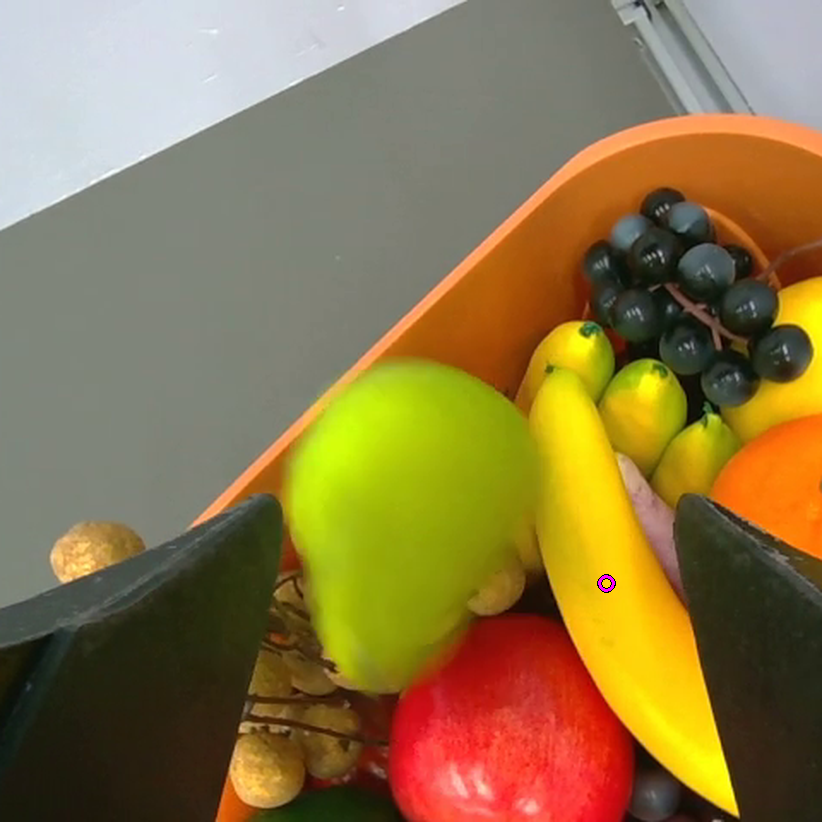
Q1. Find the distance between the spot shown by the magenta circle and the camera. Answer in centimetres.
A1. It's 20.0cm away.

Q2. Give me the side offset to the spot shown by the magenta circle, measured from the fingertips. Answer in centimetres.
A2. For the spot shown by the magenta circle: 3.7cm right.

